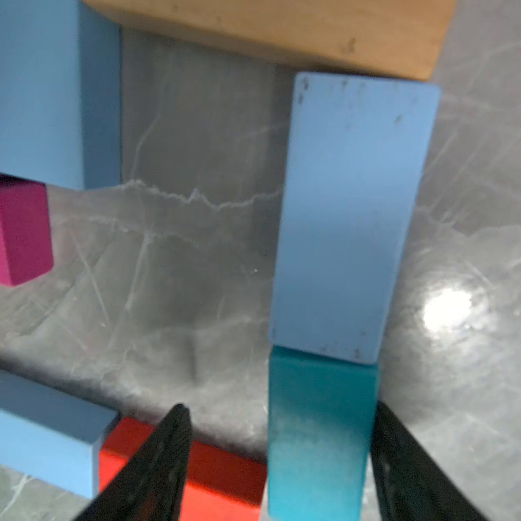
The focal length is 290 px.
Is the gap between the gripper fingertips and the teal block located at 323,391 at most 7 centimetres, measured in a straight line? (Y/N) -> Y.
Which horizontal direction in the frame leads the light blue brick located at 47,53 to the teal block located at 323,391? -> Right.
Which horizontal direction in the frame should the gripper slide to get away from the blue block located at 360,125? -> Left.
